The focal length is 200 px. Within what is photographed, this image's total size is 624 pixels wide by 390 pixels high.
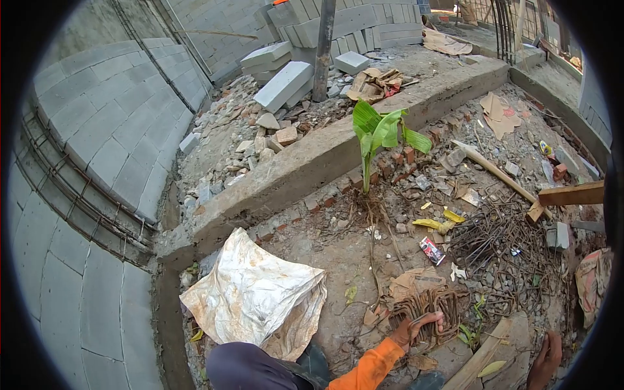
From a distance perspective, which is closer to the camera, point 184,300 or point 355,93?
point 184,300

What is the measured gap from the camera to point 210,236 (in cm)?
80.9

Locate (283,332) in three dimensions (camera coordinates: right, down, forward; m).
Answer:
(-0.104, 0.440, 0.556)

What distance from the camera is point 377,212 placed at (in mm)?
740

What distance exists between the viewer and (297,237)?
814 millimetres

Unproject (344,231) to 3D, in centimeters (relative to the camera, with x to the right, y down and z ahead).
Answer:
(11.7, 12.2, 77.6)

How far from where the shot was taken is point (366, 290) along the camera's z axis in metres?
0.600

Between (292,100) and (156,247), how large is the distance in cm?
111.3

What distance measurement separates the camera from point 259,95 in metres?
1.033

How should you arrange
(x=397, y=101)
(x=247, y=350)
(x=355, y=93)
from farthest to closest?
(x=355, y=93)
(x=397, y=101)
(x=247, y=350)

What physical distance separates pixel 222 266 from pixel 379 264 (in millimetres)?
577

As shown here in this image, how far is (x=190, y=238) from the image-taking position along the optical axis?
0.783 meters

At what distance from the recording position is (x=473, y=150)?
0.704 m

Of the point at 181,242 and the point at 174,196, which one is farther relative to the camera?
the point at 174,196

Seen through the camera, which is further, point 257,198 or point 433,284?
point 257,198

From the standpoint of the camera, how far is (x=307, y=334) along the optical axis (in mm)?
523

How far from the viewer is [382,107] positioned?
781 millimetres

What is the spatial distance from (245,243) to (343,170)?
0.508m

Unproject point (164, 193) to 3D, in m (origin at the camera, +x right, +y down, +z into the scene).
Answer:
(-0.992, -0.046, 1.048)

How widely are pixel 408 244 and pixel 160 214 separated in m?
1.303

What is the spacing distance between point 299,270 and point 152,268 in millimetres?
802

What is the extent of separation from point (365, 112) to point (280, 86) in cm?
61.6

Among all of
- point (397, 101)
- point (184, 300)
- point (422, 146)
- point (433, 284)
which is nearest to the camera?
point (422, 146)
